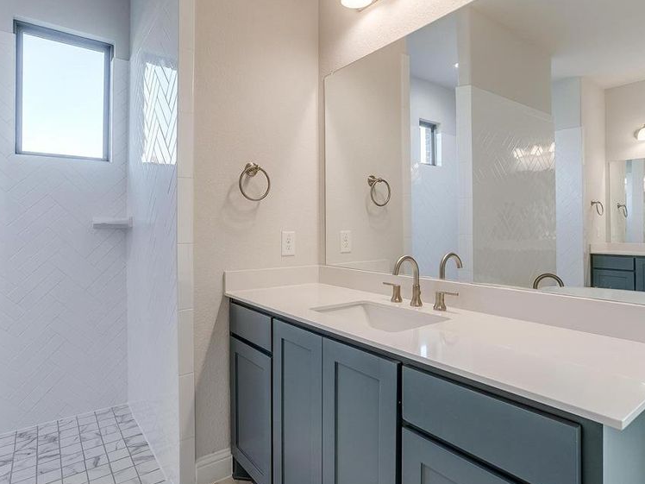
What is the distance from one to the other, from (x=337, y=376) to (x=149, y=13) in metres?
2.11

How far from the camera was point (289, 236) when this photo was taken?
2.11 metres

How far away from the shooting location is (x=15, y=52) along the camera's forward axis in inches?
89.0

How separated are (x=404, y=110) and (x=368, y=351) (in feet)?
3.77

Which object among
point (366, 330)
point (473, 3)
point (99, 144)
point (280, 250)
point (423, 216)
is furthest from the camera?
point (99, 144)

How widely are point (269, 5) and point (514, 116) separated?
134 cm

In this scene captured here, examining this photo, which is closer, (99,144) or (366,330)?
(366,330)

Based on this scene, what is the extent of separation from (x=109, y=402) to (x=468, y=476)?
2.47m

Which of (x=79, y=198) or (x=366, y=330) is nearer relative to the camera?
(x=366, y=330)

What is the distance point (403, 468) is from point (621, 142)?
1.14 m

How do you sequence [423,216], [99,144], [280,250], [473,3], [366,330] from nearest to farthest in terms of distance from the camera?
[366,330] < [473,3] < [423,216] < [280,250] < [99,144]

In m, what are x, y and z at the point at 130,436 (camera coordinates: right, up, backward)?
(-1.09, -1.11, -2.25)

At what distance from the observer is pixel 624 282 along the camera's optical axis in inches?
48.1

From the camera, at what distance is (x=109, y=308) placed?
257cm

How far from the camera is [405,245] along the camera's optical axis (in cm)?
182

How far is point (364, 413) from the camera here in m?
1.16

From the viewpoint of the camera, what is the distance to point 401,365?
1.06m

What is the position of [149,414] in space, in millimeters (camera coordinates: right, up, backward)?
(-946, -943, -2165)

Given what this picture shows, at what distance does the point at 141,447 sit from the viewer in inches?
84.5

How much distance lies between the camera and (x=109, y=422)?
2.40 meters

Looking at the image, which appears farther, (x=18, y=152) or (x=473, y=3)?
(x=18, y=152)

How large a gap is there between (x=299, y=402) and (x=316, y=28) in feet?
6.30

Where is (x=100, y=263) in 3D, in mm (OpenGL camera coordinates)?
(-1419, -138, -2525)
